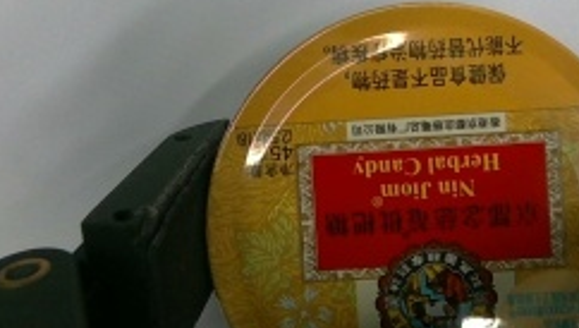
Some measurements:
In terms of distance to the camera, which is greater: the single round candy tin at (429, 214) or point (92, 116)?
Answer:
point (92, 116)
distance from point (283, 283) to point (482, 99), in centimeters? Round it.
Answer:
4 centimeters
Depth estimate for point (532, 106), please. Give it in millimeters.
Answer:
66 millimeters
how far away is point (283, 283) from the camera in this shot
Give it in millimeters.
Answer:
74 millimeters
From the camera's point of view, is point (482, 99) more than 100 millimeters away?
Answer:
no
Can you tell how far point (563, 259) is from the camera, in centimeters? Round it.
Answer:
7 centimeters
